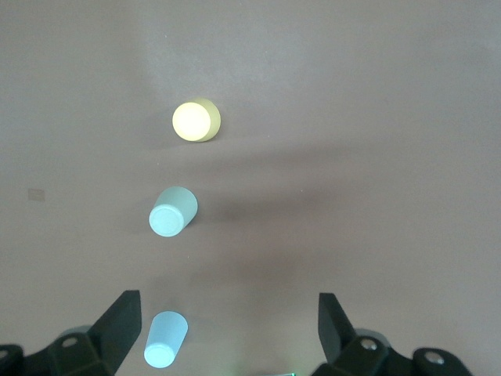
> depth from camera for the light blue cup @ 176,205
19.2 in
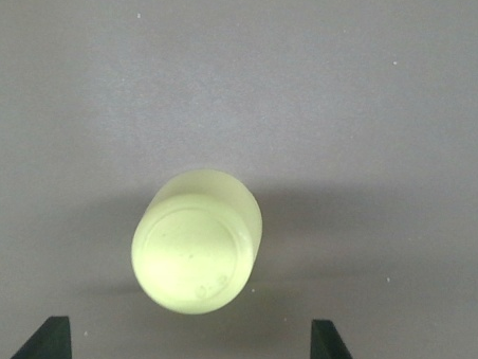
> depth from camera for the yellow cup
7.3 in
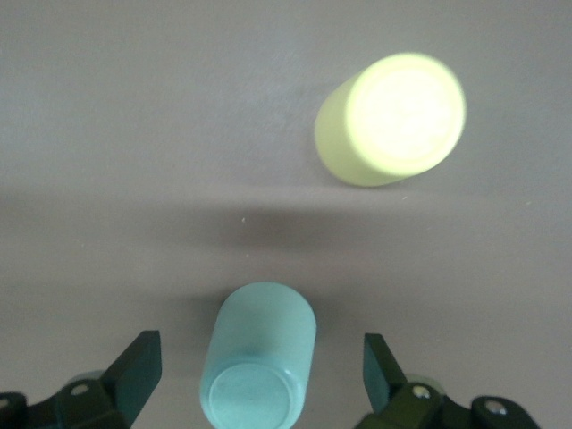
> depth from camera for the light blue cup
7.0 in
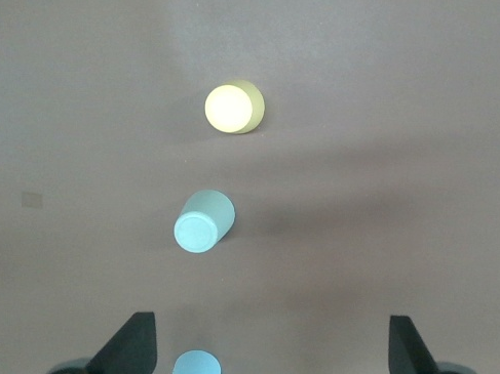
> depth from camera for the light blue cup @ 207,216
19.8 in
